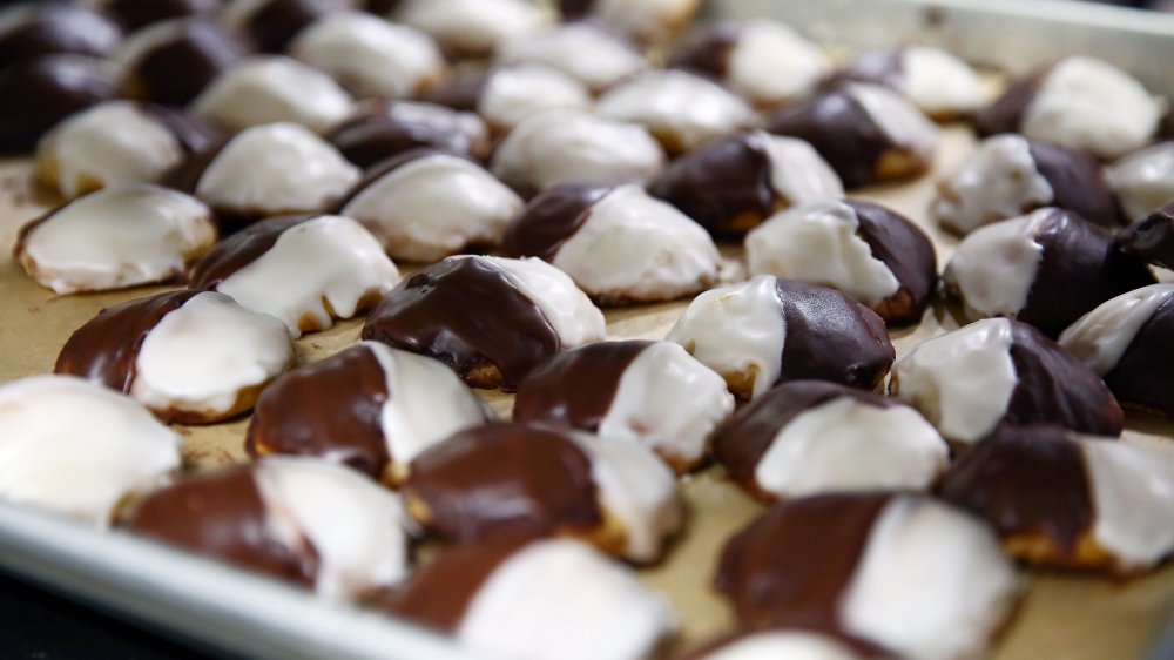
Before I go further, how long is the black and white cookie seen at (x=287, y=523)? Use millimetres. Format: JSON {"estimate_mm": 63}
